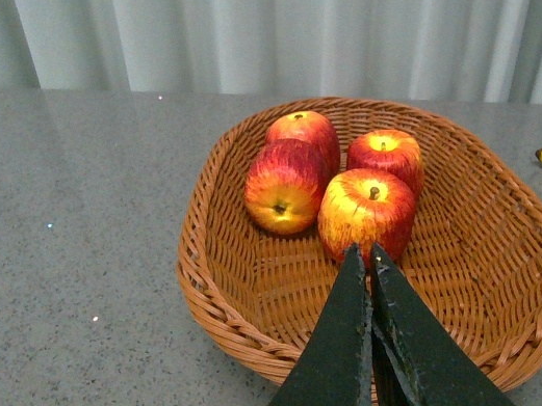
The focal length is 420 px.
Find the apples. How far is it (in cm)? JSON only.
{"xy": [368, 209], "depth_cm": 27.2}
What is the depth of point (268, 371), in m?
0.17
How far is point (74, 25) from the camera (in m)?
0.64
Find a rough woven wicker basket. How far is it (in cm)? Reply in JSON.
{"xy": [538, 262], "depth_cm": 25.2}
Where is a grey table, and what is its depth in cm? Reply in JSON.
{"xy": [92, 220], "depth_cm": 36.9}
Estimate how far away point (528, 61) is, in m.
0.65
